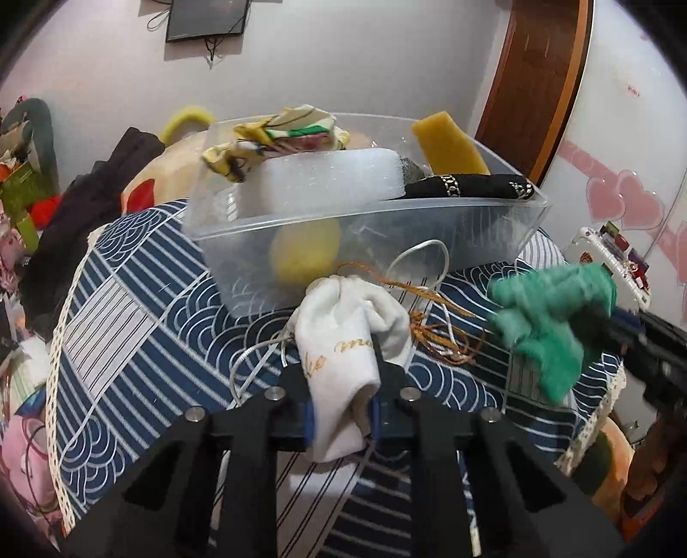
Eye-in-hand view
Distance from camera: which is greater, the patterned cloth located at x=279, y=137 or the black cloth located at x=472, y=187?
the black cloth
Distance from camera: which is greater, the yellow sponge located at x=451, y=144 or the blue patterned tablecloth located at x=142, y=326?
the yellow sponge
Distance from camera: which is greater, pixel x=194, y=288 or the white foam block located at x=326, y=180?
pixel x=194, y=288
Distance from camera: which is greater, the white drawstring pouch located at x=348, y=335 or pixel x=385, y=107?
pixel x=385, y=107
